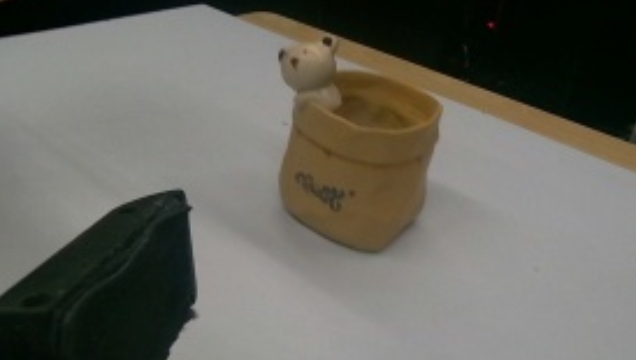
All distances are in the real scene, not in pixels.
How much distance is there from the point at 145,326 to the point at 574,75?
171.5 cm

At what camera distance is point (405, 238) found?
290 millimetres

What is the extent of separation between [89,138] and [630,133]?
63.93 inches

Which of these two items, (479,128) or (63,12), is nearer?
(479,128)

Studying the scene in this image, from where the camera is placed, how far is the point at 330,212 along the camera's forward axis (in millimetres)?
270

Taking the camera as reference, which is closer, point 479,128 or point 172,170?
point 172,170

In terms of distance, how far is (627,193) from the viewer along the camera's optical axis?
0.337 meters

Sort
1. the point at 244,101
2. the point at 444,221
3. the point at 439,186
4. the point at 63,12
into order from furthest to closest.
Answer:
1. the point at 63,12
2. the point at 244,101
3. the point at 439,186
4. the point at 444,221

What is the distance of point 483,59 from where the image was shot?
1.938 meters

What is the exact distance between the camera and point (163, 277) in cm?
8.1

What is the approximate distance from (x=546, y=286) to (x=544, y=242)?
0.039 m

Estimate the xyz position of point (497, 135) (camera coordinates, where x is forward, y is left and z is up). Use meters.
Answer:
(0.402, -0.148, 0.036)

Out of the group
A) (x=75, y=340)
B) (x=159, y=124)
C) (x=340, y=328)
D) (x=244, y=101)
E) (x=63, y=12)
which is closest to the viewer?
(x=75, y=340)

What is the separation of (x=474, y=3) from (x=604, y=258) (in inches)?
66.40

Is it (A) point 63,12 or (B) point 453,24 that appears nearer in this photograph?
(A) point 63,12

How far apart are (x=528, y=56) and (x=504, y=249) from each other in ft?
5.618

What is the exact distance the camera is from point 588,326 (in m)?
0.237

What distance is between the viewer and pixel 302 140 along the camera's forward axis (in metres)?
0.265

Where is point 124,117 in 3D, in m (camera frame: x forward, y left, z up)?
(0.396, 0.143, 0.047)

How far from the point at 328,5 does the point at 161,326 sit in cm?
160.6

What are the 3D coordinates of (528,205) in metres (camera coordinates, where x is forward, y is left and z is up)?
(0.321, -0.140, -0.017)

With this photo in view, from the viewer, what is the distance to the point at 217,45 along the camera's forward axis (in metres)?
0.539

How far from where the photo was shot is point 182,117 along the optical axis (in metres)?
0.402
